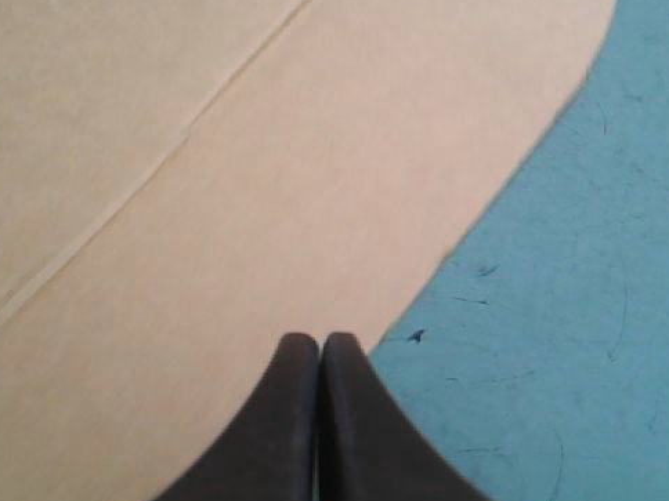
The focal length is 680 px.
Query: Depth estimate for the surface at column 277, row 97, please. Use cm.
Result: 24.9 centimeters
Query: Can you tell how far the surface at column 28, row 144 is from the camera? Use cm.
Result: 24.1 centimeters
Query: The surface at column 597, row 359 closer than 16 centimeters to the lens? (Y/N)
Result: N
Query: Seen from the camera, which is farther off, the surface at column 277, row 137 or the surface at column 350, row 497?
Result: The surface at column 277, row 137
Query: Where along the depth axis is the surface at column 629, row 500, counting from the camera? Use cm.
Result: 21.7 centimeters
